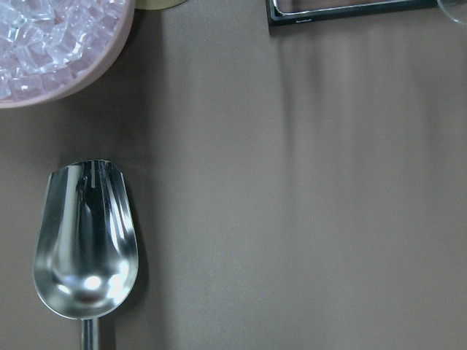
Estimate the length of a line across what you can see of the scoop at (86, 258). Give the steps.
Physical size ~ 15.0 cm
Endpoints: (76, 318), (104, 160)
Size in pixels = sqrt((104 - 76)**2 + (318 - 160)**2) = 160 px
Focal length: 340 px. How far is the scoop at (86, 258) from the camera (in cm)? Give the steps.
Depth = focal length * physical size / size in pixels = 340 * 15.0 / 160 = 31.9 cm
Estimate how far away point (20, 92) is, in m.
0.253
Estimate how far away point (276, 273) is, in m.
0.361
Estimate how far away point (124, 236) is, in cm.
33.1
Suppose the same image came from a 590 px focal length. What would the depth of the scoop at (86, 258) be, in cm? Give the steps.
Depth = focal length * physical size / size in pixels = 590 * 15.0 / 160 = 55.3 cm
